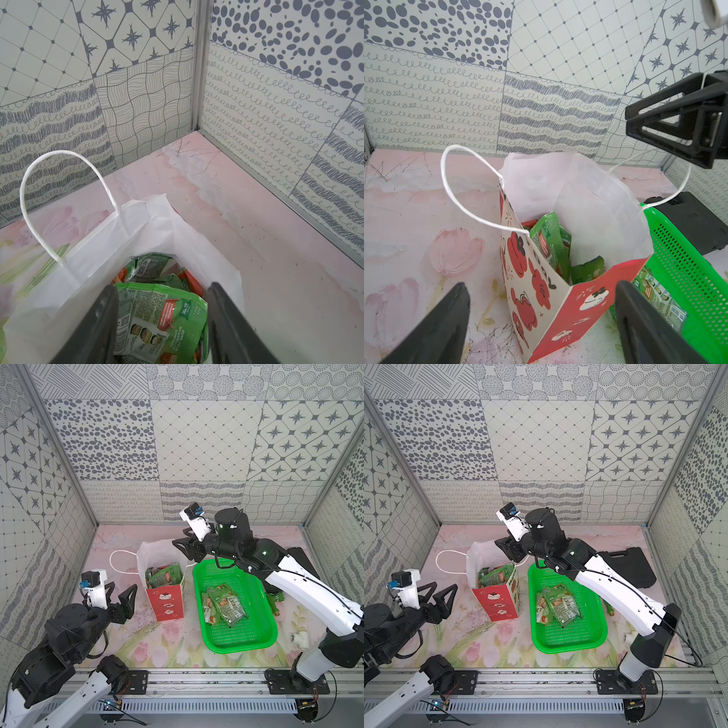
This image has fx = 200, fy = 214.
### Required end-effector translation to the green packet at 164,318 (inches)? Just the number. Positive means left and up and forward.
-0.2, -8.8, 4.8

